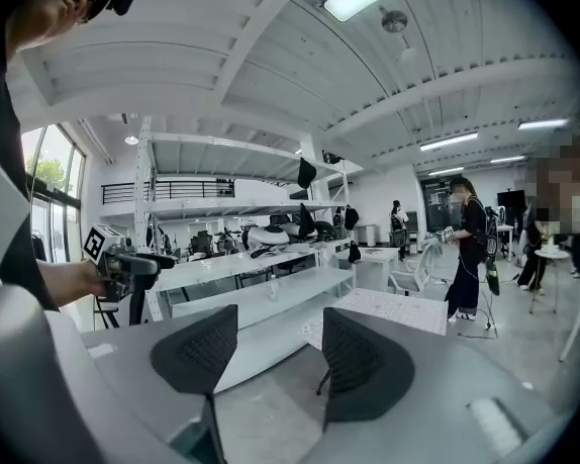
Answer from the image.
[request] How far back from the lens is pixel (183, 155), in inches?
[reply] Somewhere near 34.9 inches.
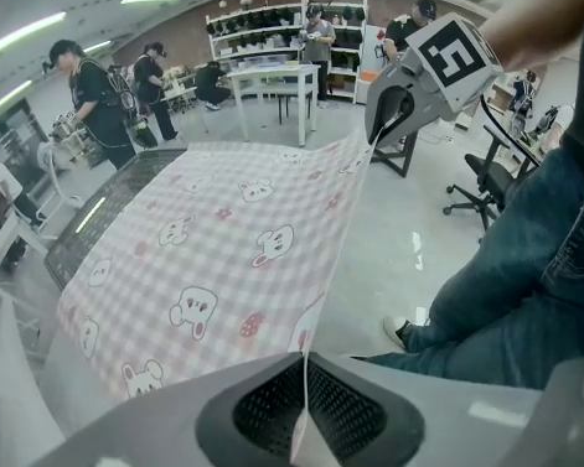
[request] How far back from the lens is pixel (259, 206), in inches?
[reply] Somewhere near 10.8 inches.
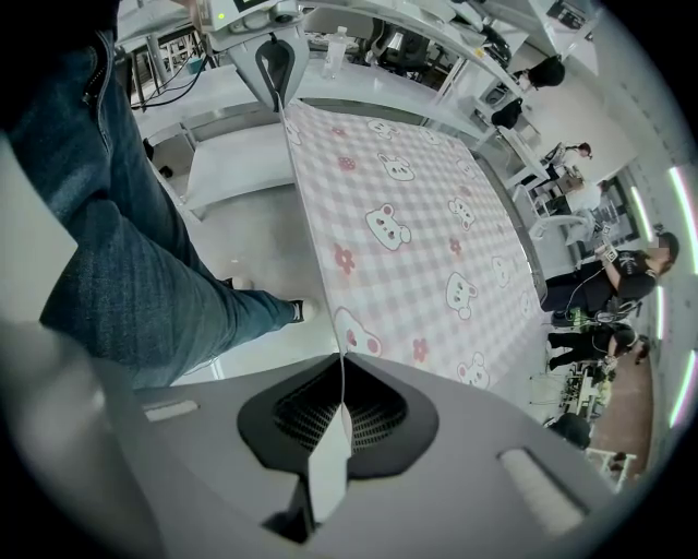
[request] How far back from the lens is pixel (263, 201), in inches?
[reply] Somewhere near 36.9 inches.
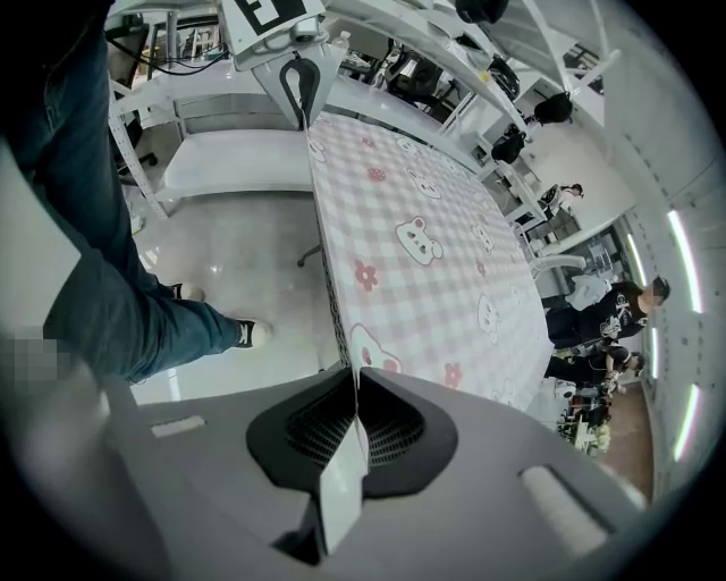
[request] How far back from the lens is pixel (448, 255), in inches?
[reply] Somewhere near 10.5 inches.
